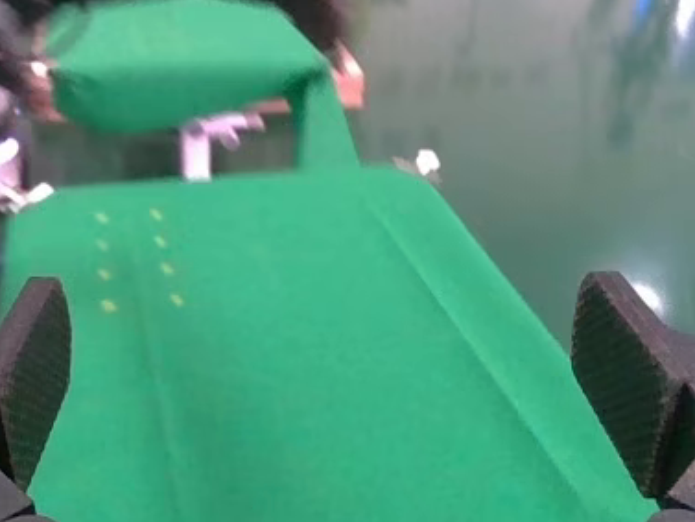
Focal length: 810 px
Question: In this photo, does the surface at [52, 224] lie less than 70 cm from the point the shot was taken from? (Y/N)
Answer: N

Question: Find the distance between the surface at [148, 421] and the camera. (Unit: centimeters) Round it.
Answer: It's roughly 72 cm from the lens.

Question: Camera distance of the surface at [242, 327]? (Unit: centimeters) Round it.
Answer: Looks like 83 cm.

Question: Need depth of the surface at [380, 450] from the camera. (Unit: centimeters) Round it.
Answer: 70 cm from the camera.

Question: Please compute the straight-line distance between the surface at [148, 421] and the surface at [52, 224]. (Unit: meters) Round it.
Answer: Estimated: 0.38 m.

